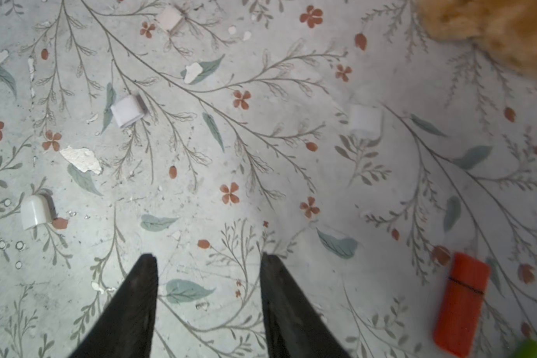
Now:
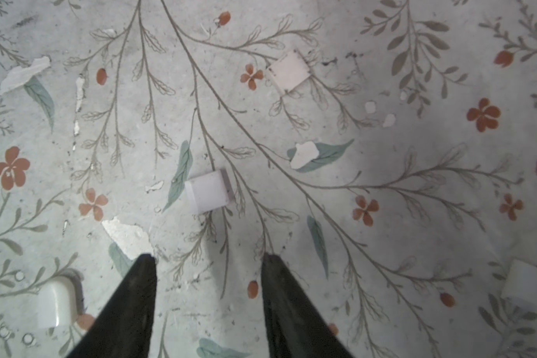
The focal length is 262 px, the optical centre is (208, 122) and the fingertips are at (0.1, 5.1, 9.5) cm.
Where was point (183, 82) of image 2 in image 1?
[101, 44]
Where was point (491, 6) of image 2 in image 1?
out of view
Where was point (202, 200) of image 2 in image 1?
[123, 117]
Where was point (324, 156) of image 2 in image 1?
[206, 69]
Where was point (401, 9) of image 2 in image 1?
out of view
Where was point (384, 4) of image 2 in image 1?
out of view
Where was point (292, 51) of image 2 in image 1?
[169, 5]
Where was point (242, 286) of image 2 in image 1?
[165, 172]
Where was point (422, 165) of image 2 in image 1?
[275, 59]
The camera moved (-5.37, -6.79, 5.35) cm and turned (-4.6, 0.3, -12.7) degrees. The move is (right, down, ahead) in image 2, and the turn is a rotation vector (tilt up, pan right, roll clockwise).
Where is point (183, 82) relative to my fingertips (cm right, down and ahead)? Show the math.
In image 1: (101, 44)
Lens distortion: small
With the camera's turn undone = (101, 44) rotated by (4.6, -0.3, 12.7) degrees = (119, -2)
Shift in y = -2 - 82 = -84 px
Pixels from centre = -2 - 122 = -124 px
Depth = (focal length · move down - pixels from centre · move ahead) / shift = (262 · (-6.79) - (-124) · 5.35) / (-84) = (-1778.98 - (-663.4)) / (-84) = -1115.58 / (-84) = 13.3 cm
Right of the camera = (x - centre x) · depth / focal length = (183 - 208) · 13.3 / 262 = -1.3 cm
Down from the camera = (y - centre y) · depth / focal length = (82 - 122) · 13.3 / 262 = -2.0 cm
Offset = (right, down, depth) - fingertips = (-1.3, -2.0, 13.3) - (0.1, 5.1, 9.5) = (-1.4, -7.1, 3.8) cm
Between the fingers? no
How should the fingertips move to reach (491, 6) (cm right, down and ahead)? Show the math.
In image 1: out of view, so can't triangulate
Depth by eye ≈ 14.3 cm
Right of the camera ≈ 15.6 cm
Down from the camera ≈ -6.0 cm
Offset = (right, down, depth) - fingertips = (15.6, -6.0, 14.3) - (0.1, 5.1, 9.5) = (15.5, -11.1, 4.8) cm
Between the fingers? no
